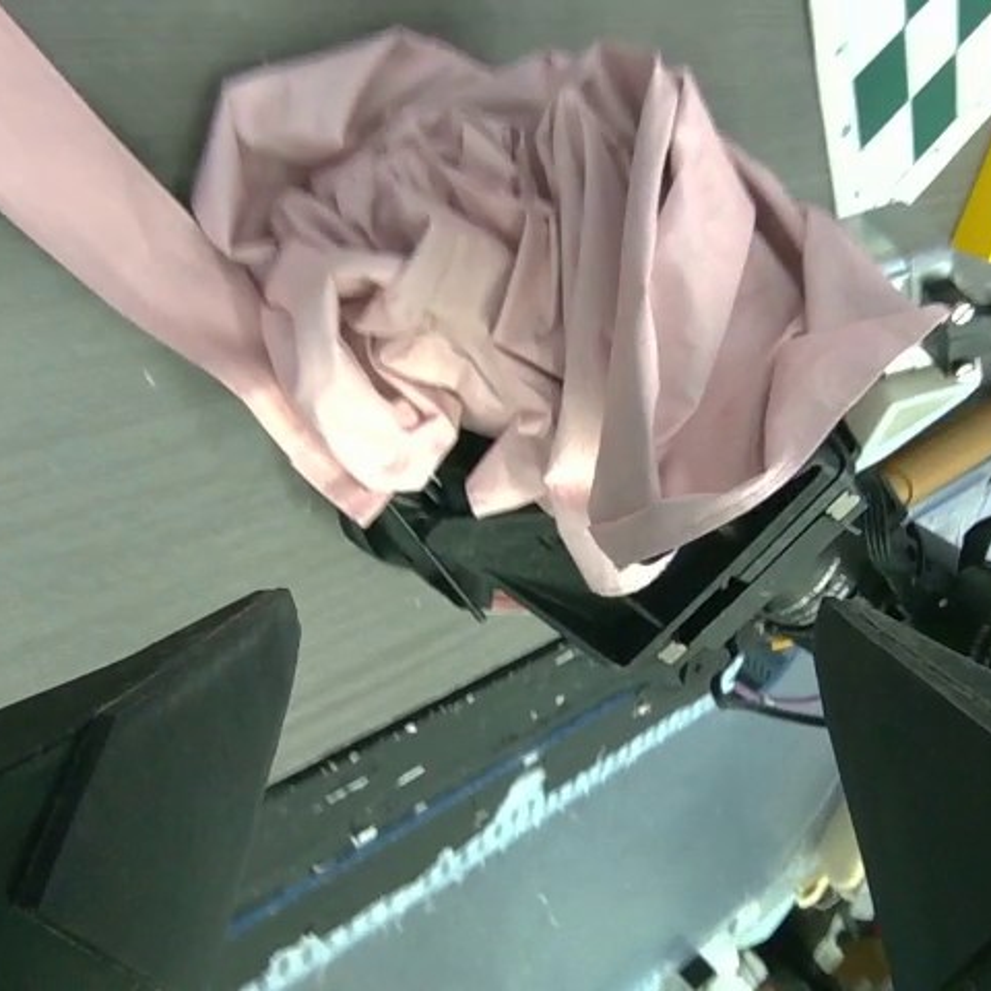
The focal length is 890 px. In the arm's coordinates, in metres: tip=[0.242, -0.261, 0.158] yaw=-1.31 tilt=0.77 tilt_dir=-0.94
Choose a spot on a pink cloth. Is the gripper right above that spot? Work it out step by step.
Pink cloth: at (492, 252)
Going straight down, the gripper lands at: (242, 374)
Gap right in the image ≈ 0.048 m
Gap up in the image ≈ 0.030 m
Image right, in the arm's axes = (cos(yaw), sin(yaw)) = (cos(-1.31), sin(-1.31)) = (0.258, -0.966)
Image up, in the arm's axes = (-sin(yaw), cos(yaw)) = (0.966, 0.258)
Move = gap right × image right + gap up × image up = 0.048 × (0.258, -0.966) + 0.030 × (0.966, 0.258) = (0.041, -0.039) m
Target = tip + move = (0.242, -0.261) + (0.041, -0.039) = (0.283, -0.300) m
Distance to move = √(0.041² + (-0.039)²) = 0.057 m
Lined up (within 0.02 m)? 0.057 ≥ 0.02, so no
